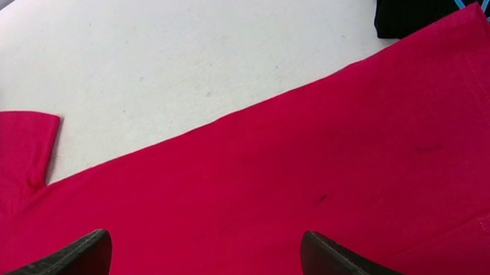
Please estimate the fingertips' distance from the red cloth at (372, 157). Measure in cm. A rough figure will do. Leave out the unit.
18
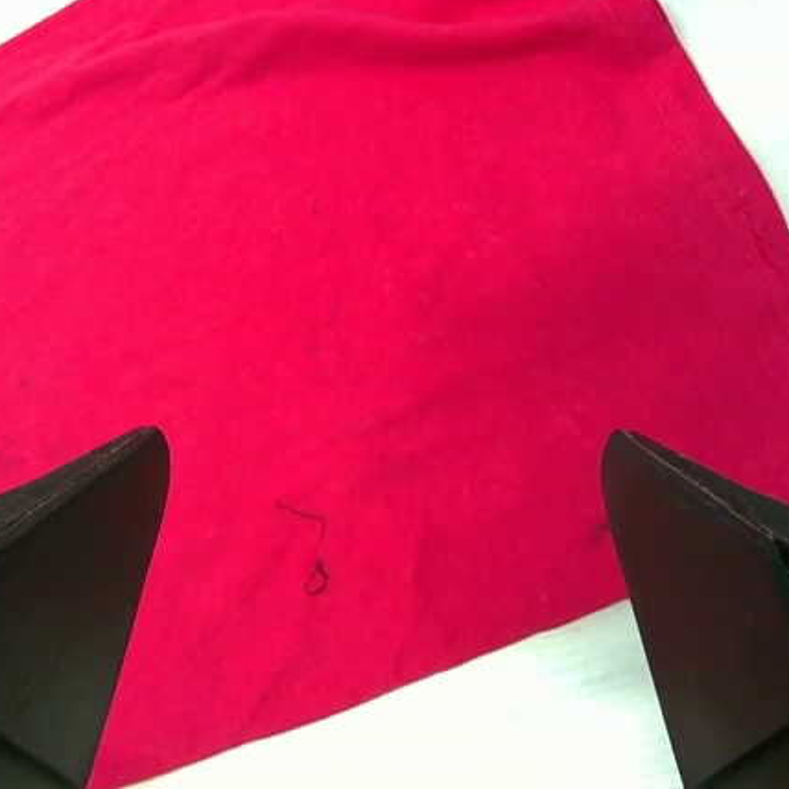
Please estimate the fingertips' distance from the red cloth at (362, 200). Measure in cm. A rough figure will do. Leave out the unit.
21
